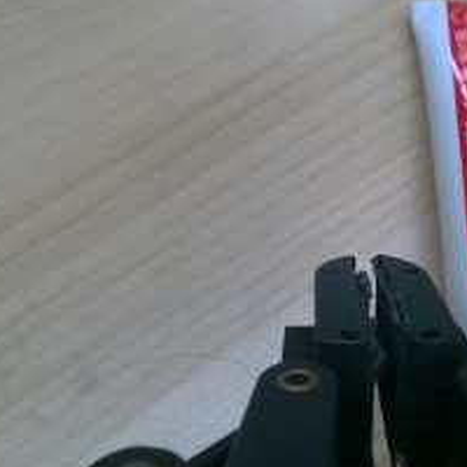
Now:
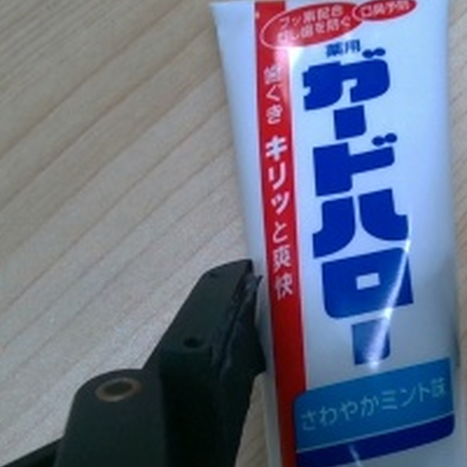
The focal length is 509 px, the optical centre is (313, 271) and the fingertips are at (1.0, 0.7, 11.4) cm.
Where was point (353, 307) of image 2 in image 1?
out of view
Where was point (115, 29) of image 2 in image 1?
[330, 19]
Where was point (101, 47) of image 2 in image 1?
[320, 28]
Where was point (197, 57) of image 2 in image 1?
[390, 42]
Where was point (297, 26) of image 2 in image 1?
out of view
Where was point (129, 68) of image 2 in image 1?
[339, 44]
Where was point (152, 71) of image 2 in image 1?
[356, 47]
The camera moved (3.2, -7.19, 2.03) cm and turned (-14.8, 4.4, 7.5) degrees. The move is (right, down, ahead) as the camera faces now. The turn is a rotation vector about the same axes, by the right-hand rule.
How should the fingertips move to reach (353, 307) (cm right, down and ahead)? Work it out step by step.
Match in image 1: out of view, so can't triangulate
Estimated depth: about 9.8 cm
Right of the camera = (x - centre x) * depth / focal length = (353 - 313) * 9.8 / 509 = 0.8 cm
Down from the camera = (y - centre y) * depth / focal length = (307 - 271) * 9.8 / 509 = 0.7 cm
Offset = (right, down, depth) - fingertips = (0.8, 0.7, 9.8) - (1.0, 0.7, 11.4) = (-0.2, 0.0, -1.6) cm
Would closing now pinch that exact spot? yes
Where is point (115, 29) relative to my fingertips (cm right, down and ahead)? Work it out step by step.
Match in image 1: (330, 19)
Lens distortion: small
With the camera's turn undone = (330, 19) rotated by (14.8, -4.4, -7.5) degrees = (241, -172)
Parallax in y = -172 - 29 = -201 px
Pixels from centre = -172 - 271 = -443 px
Depth = (focal length * move down - pixels from centre * move ahead) / parallax = (509 * (-7.19) - (-443) * 2.03) / (-201) = (-3659.71 - (-899.29)) / (-201) = -2760.42 / (-201) = 13.7 cm
Right of the camera = (x - centre x) * depth / focal length = (115 - 313) * 13.7 / 509 = -5.3 cm
Down from the camera = (y - centre y) * depth / focal length = (29 - 271) * 13.7 / 509 = -6.5 cm
Offset = (right, down, depth) - fingertips = (-5.3, -6.5, 13.7) - (1.0, 0.7, 11.4) = (-6.3, -7.2, 2.3) cm
Would closing now pinch that exact spot? no
